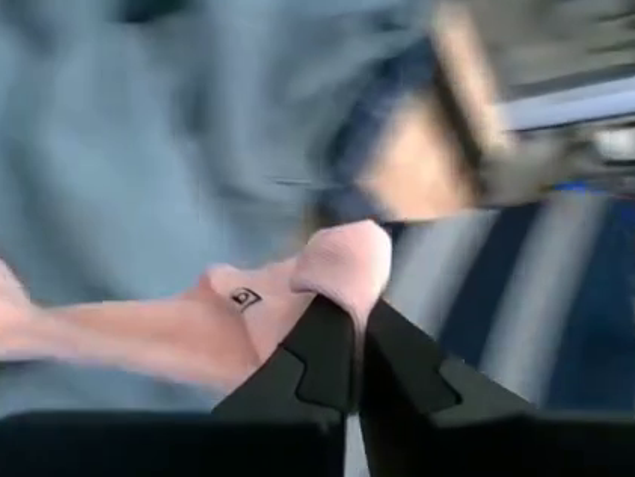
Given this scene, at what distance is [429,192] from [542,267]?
359mm

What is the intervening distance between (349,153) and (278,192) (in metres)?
0.08

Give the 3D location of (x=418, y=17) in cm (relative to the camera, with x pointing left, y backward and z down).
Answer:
(-8.9, -43.5, -19.6)

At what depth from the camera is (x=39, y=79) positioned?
0.929ft

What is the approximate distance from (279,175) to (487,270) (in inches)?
7.03

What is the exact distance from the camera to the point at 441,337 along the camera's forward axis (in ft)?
1.15

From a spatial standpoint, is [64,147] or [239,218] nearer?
[64,147]

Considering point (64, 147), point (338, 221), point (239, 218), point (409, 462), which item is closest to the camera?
point (409, 462)

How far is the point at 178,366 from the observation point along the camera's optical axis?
5.67 inches

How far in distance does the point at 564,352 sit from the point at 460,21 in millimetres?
616

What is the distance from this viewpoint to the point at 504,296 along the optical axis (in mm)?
341

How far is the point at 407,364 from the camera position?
0.07 metres

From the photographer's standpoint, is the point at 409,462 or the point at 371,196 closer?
the point at 409,462

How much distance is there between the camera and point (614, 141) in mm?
3260

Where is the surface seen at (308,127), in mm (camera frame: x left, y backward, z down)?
(8, -427, -97)

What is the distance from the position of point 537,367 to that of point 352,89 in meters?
0.28

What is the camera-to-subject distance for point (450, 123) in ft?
2.43

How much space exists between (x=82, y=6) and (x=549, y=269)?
349mm

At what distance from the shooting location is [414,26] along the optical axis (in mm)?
437

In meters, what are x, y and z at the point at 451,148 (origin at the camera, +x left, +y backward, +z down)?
(-0.201, -0.742, -0.135)

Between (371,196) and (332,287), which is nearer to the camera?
(332,287)

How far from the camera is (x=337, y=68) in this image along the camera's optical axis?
0.41 metres

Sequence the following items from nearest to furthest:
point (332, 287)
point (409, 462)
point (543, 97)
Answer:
point (409, 462) → point (332, 287) → point (543, 97)
